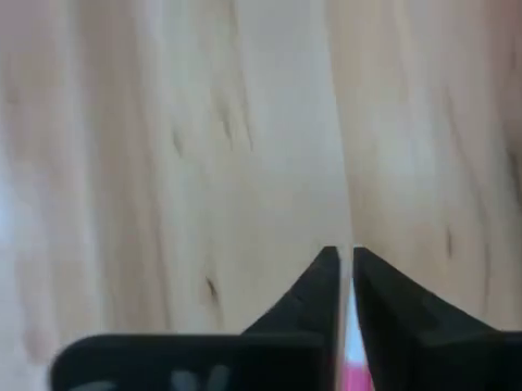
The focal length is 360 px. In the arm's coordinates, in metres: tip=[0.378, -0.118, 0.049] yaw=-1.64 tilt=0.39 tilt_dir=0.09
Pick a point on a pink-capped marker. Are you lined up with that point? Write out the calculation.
Pink-capped marker: at (351, 356)
Spot straight below the gripper: (341, 238)
Gap right in the picture ~ 0.006 m
Gap up in the picture ~ -0.057 m
Picture right, in the arm's axes = (cos(yaw), sin(yaw)) = (cos(-1.64), sin(-1.64)) = (-0.069, -0.998)
Picture up, in the arm's axes = (-sin(yaw), cos(yaw)) = (0.998, -0.069)
Move = gap right * picture right + gap up * picture up = 0.006 * (-0.069, -0.998) + (-0.057) * (0.998, -0.069) = (-0.057, -0.002) m
Target = tip + move = (0.378, -0.118) + (-0.057, -0.002) = (0.321, -0.120) m
Distance to move = sqrt((-0.057)**2 + (-0.002)**2) = 0.057 m
Lined up (within 0.02 m)? 0.057 >= 0.02, so no
